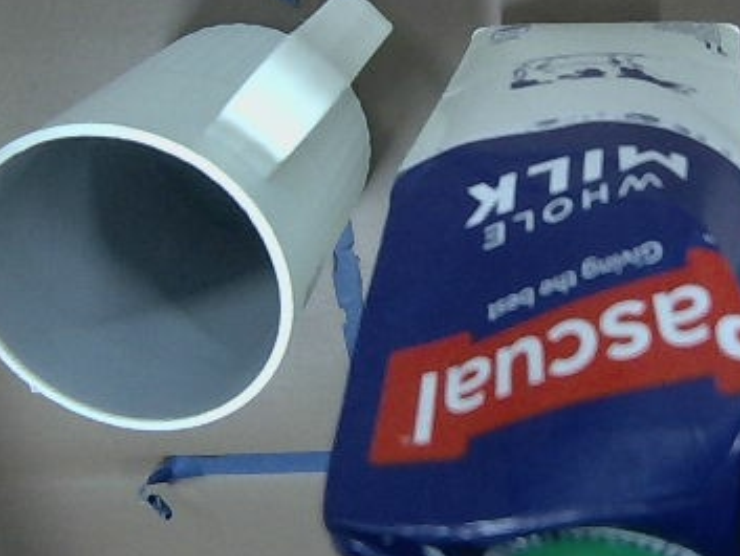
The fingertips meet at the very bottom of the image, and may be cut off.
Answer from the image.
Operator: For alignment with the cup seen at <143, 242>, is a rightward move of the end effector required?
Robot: no
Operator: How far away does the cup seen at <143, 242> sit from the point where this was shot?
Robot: 0.284 m
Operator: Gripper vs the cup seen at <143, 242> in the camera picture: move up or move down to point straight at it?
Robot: up
